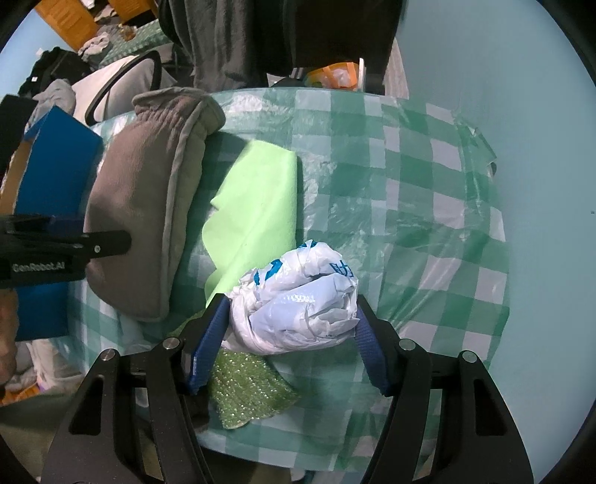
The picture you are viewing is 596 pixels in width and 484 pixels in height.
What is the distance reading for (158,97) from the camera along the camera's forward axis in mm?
138

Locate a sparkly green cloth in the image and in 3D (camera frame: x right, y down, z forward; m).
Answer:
[253, 391], at (-0.027, 0.118, 0.151)

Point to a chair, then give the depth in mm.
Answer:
(123, 82), 677 mm

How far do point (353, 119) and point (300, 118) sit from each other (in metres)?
0.051

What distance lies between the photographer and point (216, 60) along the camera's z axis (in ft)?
1.313

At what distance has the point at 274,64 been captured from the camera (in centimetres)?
35.8

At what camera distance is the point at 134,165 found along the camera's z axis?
0.450 feet

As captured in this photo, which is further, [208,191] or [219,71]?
[219,71]

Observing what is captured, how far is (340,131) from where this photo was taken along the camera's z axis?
0.617ft

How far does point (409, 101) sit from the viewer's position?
184 mm

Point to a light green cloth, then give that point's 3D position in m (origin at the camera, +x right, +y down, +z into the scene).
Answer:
[253,209], at (-0.027, -0.025, 0.179)

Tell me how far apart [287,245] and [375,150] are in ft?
0.379

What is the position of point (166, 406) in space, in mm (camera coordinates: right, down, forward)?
(-32, 44, 43)

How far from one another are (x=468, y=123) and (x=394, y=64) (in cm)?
69.6

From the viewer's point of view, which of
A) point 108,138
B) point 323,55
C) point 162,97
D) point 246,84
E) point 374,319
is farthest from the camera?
point 323,55

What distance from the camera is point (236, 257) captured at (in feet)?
0.528

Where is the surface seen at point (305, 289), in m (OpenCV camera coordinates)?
(0.008, 0.021, 0.099)

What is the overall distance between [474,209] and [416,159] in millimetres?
73

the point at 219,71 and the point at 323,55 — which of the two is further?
the point at 323,55

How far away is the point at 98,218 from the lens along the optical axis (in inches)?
5.31
